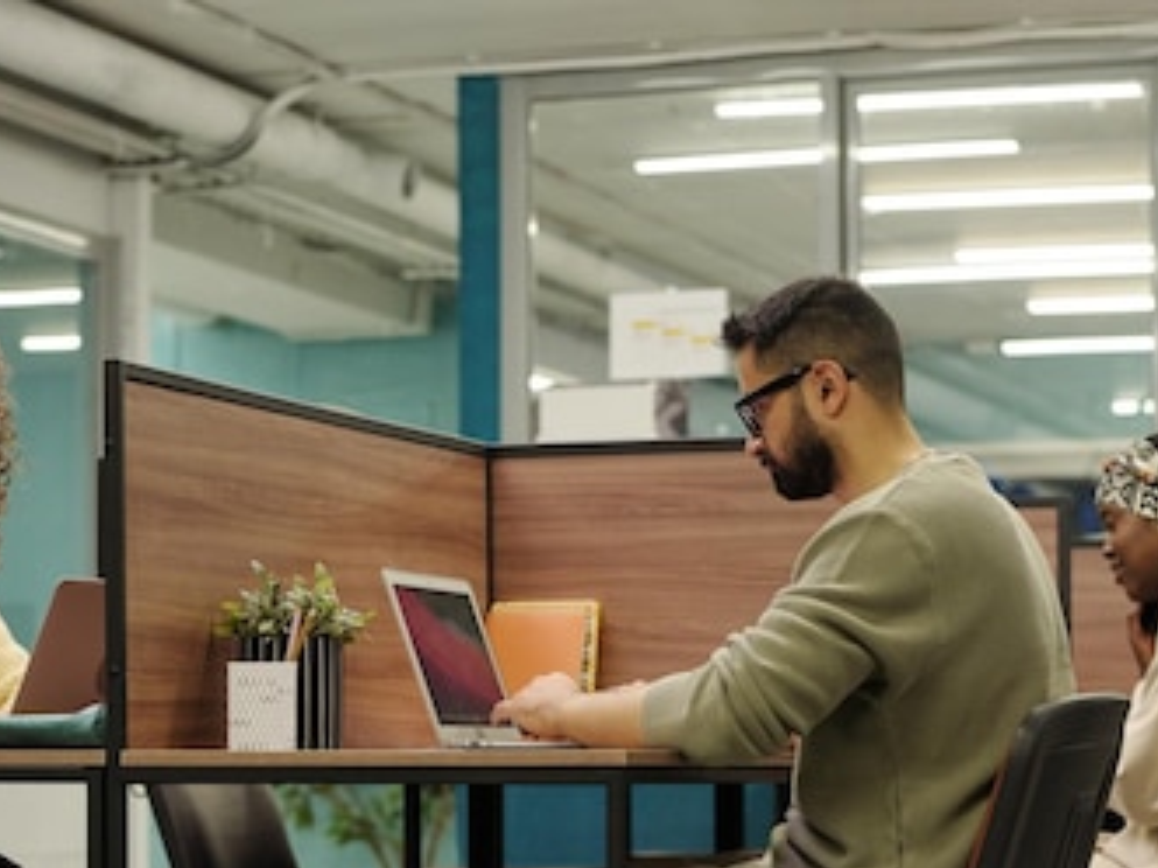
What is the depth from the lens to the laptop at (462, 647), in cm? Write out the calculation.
Edge pixels: (424, 574), (484, 748)
Physical size across the line of sight ~ 25.3 cm
Apparent size = sqrt((484 - 424)**2 + (748 - 574)**2) = 184 px
Focal length ~ 2980 px
Depth = focal length * physical size / apparent size = 2980 * 25.3 / 184 = 409.8 cm
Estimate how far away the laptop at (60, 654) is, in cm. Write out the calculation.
Edge pixels: (61, 580), (61, 714)
Physical size across the line of sight ~ 16.0 cm
Apparent size = 714 - 580 = 134 px
Depth = focal length * physical size / apparent size = 2980 * 16.0 / 134 = 355.8 cm
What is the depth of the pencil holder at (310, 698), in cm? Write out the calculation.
Edge pixels: (229, 661), (344, 661)
Physical size across the line of sight ~ 13.8 cm
Apparent size = 344 - 229 = 115 px
Depth = focal length * physical size / apparent size = 2980 * 13.8 / 115 = 357.6 cm
